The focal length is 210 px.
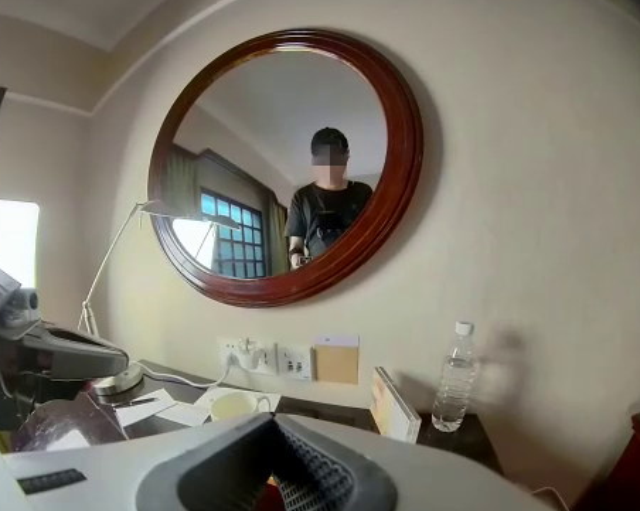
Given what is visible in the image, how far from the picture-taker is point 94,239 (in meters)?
0.725

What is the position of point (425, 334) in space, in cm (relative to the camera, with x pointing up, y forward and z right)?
(-15.3, 41.1, 22.3)

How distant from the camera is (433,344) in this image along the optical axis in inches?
15.94

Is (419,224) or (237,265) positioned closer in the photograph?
(419,224)

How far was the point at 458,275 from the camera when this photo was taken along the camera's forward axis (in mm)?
405

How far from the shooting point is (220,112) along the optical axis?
1.808 feet

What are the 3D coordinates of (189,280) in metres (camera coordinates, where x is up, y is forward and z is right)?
(-0.061, 0.527, -0.367)

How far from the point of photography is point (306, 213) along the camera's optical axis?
1.553 feet

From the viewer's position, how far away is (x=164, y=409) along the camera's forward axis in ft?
1.126

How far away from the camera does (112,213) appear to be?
686 mm

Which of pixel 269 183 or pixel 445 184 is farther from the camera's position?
pixel 269 183

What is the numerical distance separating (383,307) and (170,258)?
602 mm

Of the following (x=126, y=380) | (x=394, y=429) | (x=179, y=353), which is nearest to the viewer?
(x=394, y=429)

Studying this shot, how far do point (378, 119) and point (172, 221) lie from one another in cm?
62.2

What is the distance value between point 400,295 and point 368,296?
63 millimetres

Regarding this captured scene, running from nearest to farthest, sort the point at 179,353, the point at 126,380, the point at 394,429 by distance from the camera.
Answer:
1. the point at 394,429
2. the point at 126,380
3. the point at 179,353

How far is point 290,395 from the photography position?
0.464m

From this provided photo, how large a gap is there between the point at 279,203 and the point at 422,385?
517 mm

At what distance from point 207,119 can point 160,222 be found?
1.161 feet

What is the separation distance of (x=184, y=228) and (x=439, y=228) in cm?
65.1

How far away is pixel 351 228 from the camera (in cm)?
43.7

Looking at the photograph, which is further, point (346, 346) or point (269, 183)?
point (269, 183)

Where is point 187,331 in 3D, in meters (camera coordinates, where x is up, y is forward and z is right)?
(-0.232, 0.558, -0.415)
